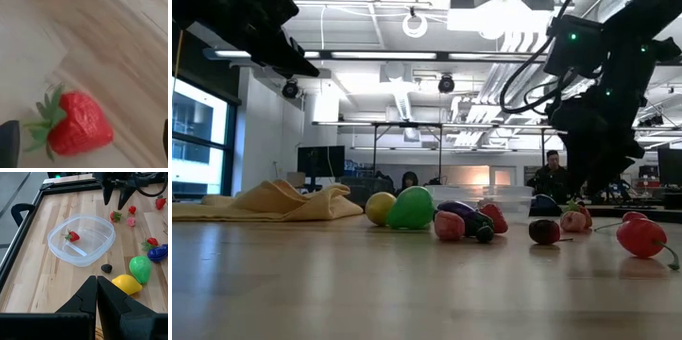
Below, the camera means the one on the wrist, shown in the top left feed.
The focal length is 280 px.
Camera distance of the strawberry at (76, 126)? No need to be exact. The distance between the lens and the strawberry at (76, 126) is 0.12 metres.
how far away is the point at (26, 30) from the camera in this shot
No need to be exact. The camera is separated from the point at (26, 30) by 0.15 metres.
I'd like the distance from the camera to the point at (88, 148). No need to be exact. The point at (88, 148) lies at roughly 0.13 metres from the camera.
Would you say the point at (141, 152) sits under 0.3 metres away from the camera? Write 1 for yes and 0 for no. 1
